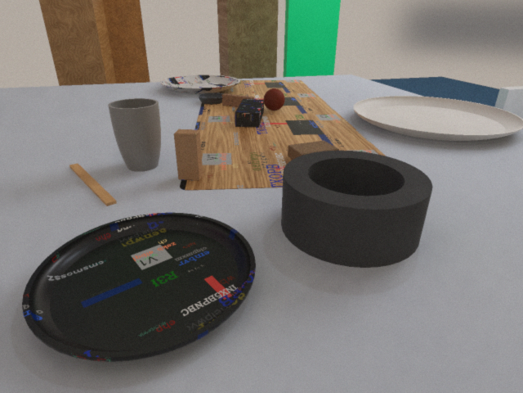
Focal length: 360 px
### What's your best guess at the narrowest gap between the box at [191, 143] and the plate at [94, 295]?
around 9.2 cm

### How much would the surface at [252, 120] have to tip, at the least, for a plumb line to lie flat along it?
around 0°

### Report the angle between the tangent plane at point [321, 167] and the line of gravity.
around 0°

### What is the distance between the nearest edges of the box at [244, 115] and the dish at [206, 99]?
around 7.5 cm

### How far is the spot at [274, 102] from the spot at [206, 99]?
around 14.5 cm

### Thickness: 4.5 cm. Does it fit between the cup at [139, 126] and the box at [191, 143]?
no

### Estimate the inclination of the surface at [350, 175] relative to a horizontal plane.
around 90°

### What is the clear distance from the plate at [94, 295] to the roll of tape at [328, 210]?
around 3.8 cm

